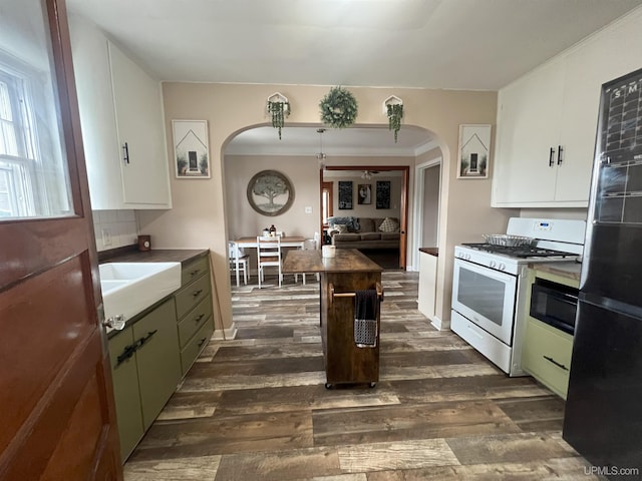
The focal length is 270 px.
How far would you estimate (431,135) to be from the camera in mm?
2652

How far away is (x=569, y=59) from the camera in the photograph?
189 cm

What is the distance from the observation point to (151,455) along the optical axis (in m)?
1.41

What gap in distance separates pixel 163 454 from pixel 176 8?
8.00ft

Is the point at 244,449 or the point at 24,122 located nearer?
the point at 24,122

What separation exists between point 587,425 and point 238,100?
312 centimetres

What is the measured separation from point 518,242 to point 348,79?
2.06m

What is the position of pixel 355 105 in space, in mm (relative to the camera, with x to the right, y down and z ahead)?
(298, -1160, 2285)

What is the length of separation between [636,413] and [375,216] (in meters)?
7.57

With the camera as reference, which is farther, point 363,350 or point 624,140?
point 363,350

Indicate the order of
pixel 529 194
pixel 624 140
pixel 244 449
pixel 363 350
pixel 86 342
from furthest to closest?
pixel 529 194
pixel 363 350
pixel 244 449
pixel 624 140
pixel 86 342

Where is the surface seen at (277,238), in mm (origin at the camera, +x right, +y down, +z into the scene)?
(-698, -24, 4250)

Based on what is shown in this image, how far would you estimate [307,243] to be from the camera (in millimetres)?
4824

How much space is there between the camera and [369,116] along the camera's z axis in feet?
8.00

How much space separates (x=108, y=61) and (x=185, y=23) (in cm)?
58

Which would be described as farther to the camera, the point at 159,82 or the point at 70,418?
the point at 159,82

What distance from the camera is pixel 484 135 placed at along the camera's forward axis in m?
2.56

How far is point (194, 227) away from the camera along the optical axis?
2.50 meters

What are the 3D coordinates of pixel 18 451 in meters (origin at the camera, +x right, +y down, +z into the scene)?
(-0.48, 0.33, 0.42)

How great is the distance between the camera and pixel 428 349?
7.87ft

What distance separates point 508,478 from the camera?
128 cm

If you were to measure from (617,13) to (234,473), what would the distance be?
3295 mm

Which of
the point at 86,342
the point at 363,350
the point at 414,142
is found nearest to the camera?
the point at 86,342
